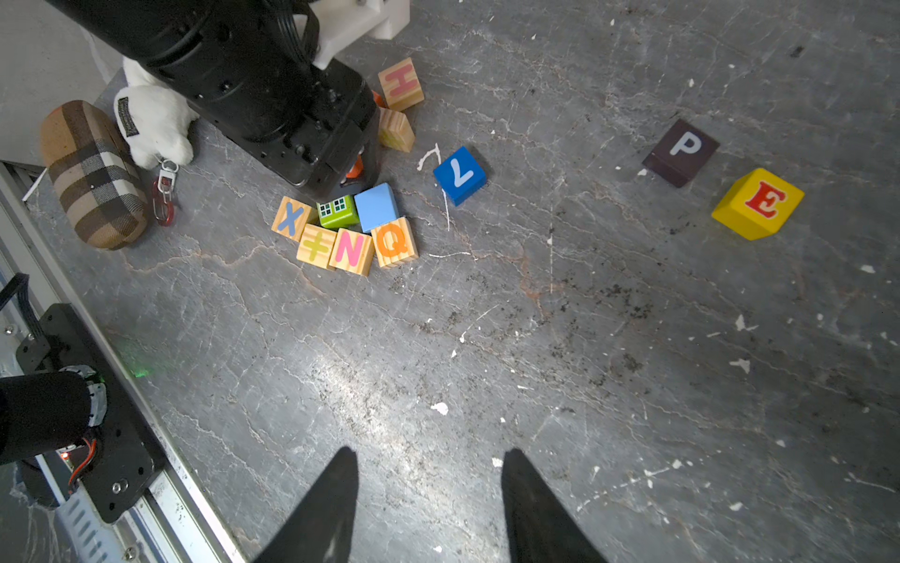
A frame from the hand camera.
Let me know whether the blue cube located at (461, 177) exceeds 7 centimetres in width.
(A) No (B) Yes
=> (A)
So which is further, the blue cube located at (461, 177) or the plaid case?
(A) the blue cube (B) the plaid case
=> (B)
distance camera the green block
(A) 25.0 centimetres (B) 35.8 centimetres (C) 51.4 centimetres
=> (A)
